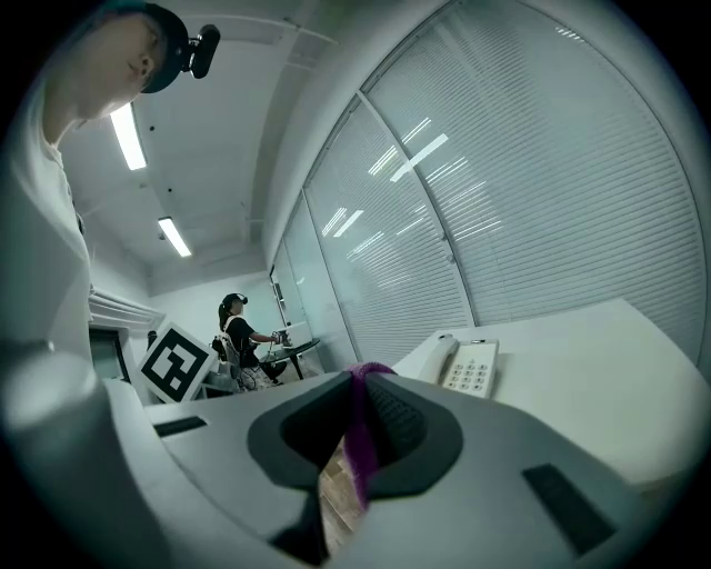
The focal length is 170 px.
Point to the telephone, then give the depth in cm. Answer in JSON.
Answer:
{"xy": [468, 366], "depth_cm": 33.3}

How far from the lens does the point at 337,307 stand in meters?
1.618

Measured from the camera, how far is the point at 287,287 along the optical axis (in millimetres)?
3054

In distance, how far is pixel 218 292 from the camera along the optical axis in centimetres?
349.1

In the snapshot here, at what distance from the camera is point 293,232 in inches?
85.82

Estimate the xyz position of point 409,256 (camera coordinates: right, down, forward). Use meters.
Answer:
(0.284, -0.176, 0.877)

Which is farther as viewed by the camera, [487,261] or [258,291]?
[258,291]

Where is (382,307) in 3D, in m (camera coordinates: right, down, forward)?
(0.176, 0.128, 1.135)

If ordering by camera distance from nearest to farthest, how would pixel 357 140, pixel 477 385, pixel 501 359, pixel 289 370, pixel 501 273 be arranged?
pixel 477 385
pixel 501 359
pixel 501 273
pixel 357 140
pixel 289 370

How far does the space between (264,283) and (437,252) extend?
4.478 m

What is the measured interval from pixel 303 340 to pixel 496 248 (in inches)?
80.55

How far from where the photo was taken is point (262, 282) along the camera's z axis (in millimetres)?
4161

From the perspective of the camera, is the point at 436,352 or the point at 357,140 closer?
the point at 436,352

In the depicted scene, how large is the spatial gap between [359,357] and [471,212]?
143.5 centimetres

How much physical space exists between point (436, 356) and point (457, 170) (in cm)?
74.3

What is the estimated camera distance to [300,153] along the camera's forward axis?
152.5cm

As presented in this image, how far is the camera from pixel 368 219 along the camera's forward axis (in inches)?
41.60

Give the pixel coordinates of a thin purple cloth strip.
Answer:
[359,439]

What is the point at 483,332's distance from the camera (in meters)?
0.559
